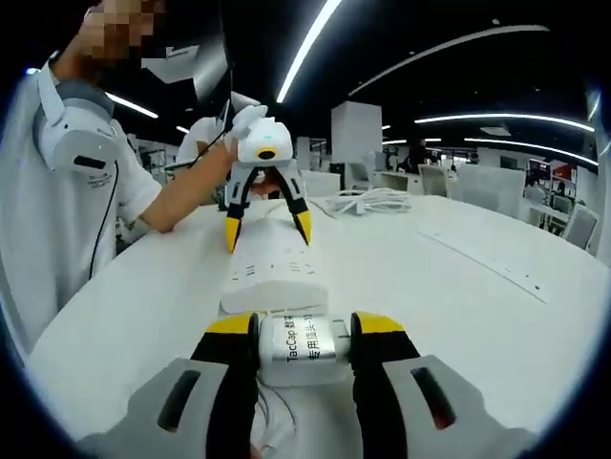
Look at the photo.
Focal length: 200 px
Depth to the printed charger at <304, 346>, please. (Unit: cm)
From the lens, the printed charger at <304, 346> is about 8.2 centimeters away.
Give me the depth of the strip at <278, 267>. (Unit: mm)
The strip at <278, 267> has a depth from the camera of 172 millimeters.
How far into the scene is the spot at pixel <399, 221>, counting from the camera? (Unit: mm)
The z-distance from the camera to the spot at pixel <399, 221> is 423 millimeters.
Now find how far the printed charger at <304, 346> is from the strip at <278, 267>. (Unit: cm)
The vector from the strip at <278, 267> to the printed charger at <304, 346> has a length of 9.5 centimeters.
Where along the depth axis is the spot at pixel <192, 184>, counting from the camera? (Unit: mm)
In camera coordinates, the spot at pixel <192, 184> has a depth of 347 millimeters.
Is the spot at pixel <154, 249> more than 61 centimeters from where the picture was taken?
no
